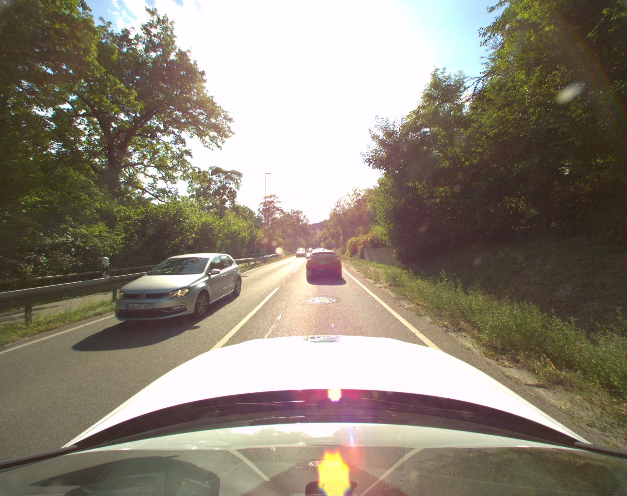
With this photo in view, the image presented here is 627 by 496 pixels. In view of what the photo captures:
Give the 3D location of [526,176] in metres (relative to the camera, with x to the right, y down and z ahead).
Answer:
(6.68, -2.21, 7.52)

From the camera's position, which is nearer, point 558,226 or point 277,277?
point 558,226

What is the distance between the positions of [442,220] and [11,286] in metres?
15.3

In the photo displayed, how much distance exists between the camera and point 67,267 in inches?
349

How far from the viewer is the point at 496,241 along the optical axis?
370 inches

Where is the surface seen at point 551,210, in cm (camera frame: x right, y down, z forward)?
(925, -142, 927)

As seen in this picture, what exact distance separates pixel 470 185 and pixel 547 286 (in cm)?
620

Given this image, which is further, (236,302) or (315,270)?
(315,270)

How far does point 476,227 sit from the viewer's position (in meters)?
8.93

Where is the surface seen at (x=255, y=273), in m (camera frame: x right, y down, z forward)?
(-2.64, 1.11, 9.89)

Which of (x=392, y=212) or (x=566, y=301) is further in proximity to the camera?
(x=392, y=212)

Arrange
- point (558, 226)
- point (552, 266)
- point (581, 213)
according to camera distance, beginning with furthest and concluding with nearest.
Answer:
point (558, 226), point (581, 213), point (552, 266)

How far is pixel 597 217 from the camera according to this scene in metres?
6.06

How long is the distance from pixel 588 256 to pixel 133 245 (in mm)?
17647

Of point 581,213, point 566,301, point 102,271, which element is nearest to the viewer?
point 566,301

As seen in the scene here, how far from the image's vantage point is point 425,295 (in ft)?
19.7

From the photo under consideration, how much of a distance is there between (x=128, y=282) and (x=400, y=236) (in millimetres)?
11178

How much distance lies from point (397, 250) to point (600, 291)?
27.8 ft

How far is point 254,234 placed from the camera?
105 feet

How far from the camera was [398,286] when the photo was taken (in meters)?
8.57

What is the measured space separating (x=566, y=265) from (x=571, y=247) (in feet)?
3.45

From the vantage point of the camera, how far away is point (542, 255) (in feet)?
20.0

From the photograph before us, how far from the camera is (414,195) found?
11.7 meters
